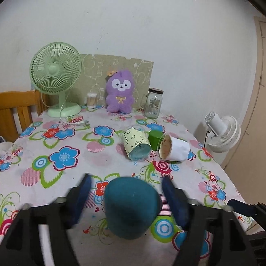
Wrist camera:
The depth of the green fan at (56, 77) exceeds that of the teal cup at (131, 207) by 0.275 m.
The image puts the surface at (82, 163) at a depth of 0.283 m.
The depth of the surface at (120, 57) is 0.571 m.
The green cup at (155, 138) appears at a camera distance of 0.367 m.
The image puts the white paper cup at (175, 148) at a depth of 0.301 m.
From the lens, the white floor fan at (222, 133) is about 0.689 m away.
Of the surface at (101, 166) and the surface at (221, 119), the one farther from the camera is the surface at (221, 119).
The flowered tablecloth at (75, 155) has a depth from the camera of 0.304 m.
